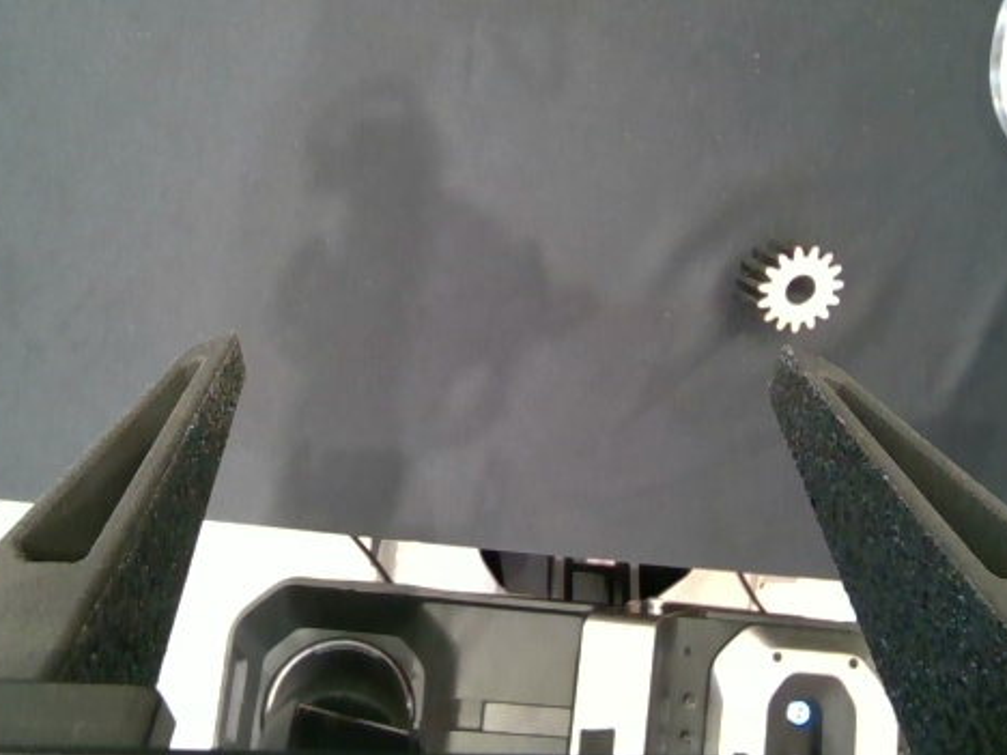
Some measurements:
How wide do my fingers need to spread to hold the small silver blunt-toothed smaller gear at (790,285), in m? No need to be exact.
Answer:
Around 0.05 m
